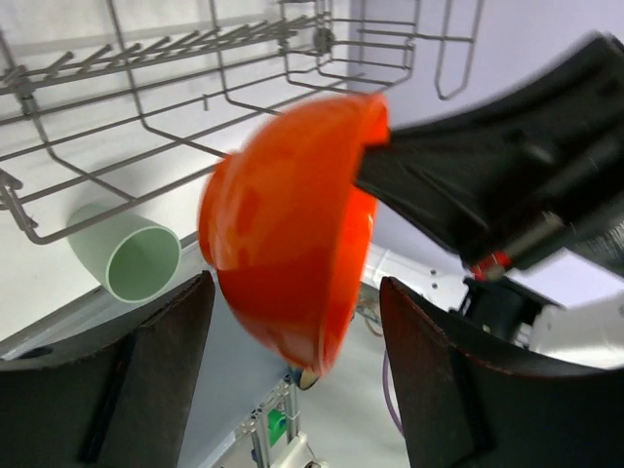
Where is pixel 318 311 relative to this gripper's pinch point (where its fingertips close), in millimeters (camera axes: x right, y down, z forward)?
(8, 5, -36)

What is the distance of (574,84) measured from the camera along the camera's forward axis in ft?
0.495

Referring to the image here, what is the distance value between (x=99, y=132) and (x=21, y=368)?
1.261 ft

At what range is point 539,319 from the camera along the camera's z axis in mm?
406

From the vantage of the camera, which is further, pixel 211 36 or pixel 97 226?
pixel 211 36

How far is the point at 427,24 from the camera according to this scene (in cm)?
61.2

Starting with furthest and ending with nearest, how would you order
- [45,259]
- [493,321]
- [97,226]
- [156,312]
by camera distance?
[493,321], [45,259], [97,226], [156,312]

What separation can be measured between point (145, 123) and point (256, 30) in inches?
7.33

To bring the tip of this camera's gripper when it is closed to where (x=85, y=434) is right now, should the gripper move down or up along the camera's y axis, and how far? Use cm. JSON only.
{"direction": "down", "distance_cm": 1.7}

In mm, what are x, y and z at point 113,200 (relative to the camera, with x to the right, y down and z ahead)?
(-218, -40, 419)

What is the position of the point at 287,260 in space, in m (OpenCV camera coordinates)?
(-0.007, 0.007, 0.113)

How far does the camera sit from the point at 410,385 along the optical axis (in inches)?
3.94

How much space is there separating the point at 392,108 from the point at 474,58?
167 millimetres

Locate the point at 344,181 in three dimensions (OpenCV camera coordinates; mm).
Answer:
(9, -15, 106)

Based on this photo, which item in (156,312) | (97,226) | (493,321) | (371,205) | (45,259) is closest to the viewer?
(156,312)

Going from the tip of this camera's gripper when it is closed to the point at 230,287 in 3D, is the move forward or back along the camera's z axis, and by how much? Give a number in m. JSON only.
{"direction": "back", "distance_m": 0.018}

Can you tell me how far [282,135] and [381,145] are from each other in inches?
2.73

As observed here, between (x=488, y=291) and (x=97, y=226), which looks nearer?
(x=97, y=226)

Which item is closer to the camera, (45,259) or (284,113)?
(284,113)

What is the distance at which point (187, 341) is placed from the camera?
0.117 m

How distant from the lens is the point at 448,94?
64.9 cm

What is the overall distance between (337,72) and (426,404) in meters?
0.659

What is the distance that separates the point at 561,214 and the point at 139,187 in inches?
16.38

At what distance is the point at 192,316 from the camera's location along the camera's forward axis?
0.401 ft

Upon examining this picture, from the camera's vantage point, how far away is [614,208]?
145 mm

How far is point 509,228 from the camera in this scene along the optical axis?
0.169 metres

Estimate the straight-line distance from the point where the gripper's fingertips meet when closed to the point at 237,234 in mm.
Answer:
37
